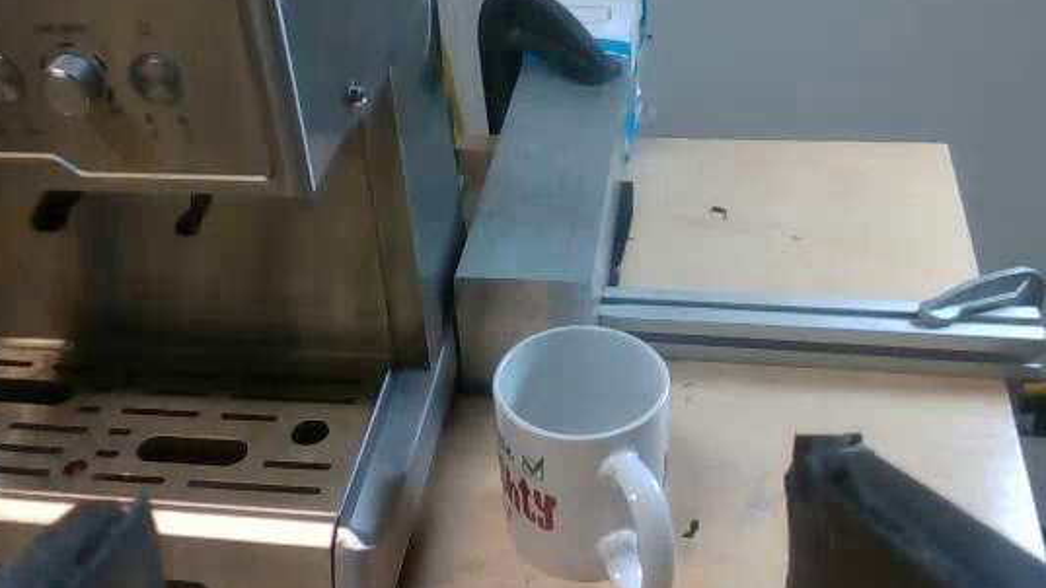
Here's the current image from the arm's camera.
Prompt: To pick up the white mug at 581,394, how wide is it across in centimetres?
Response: About 7.5 cm.

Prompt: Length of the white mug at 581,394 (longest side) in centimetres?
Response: 12.1 cm end to end.

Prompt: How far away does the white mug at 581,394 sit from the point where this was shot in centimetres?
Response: Depth: 59.7 cm.

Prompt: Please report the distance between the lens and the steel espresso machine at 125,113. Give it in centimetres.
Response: Somewhere near 44.6 cm.

